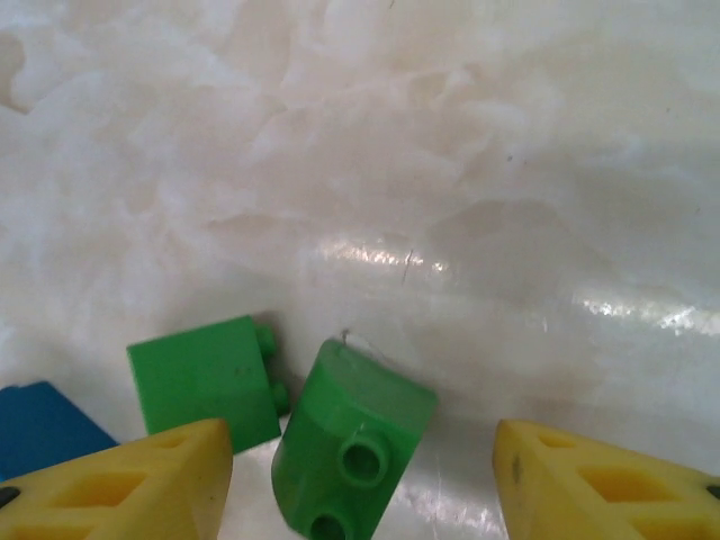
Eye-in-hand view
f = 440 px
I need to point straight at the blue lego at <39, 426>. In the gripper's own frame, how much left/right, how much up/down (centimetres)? Move 9.3 cm left and 2.2 cm down.
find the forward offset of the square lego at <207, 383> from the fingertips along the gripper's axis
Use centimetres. 1.4 cm or so.
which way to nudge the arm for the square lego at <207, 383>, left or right Hmm, left.
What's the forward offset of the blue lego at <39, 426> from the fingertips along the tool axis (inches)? 1.0 in ahead.
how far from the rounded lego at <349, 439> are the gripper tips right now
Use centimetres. Approximately 1.2 cm.
